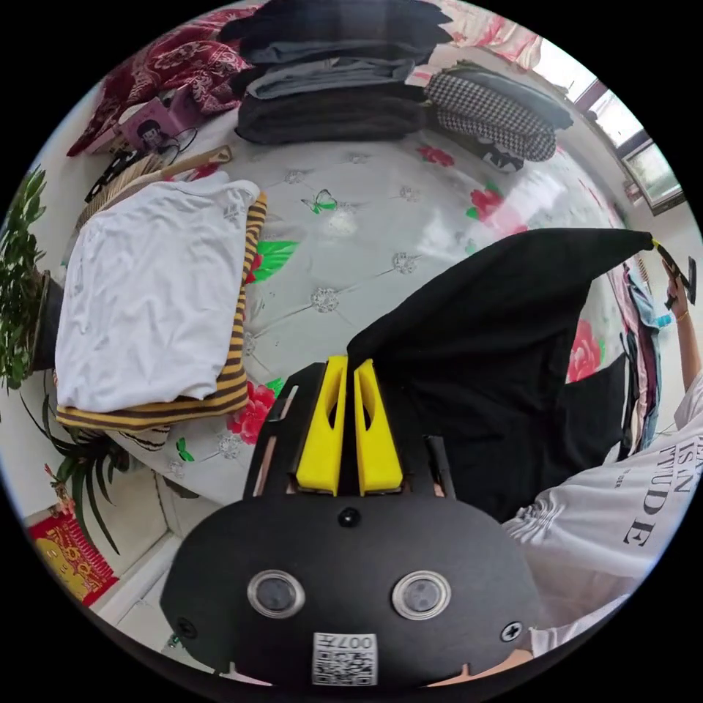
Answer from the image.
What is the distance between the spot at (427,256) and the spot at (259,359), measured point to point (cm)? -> 27.0 cm
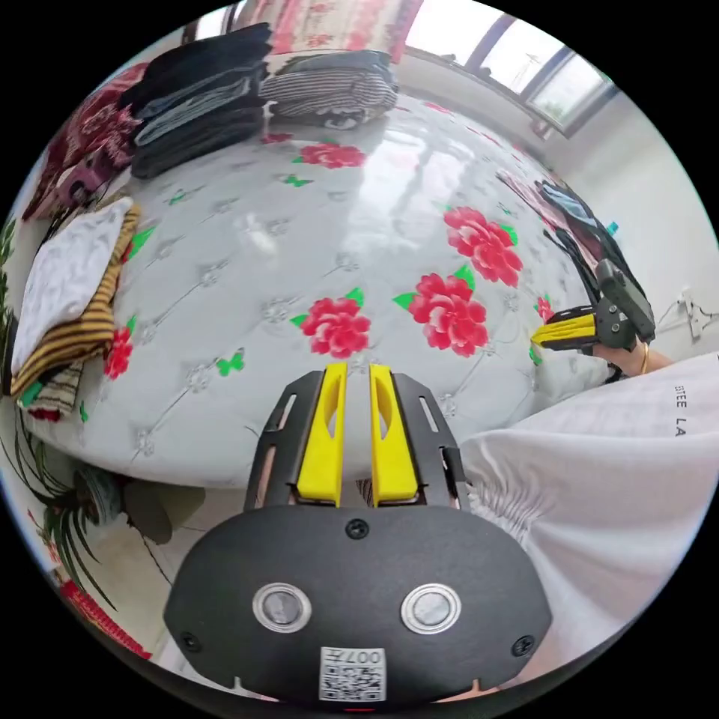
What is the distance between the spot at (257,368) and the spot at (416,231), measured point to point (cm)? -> 30.9 cm
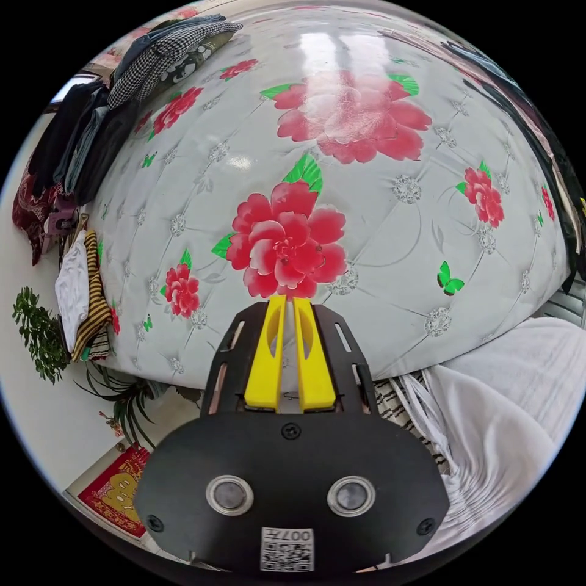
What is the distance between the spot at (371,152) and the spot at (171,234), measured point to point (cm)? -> 27.8 cm
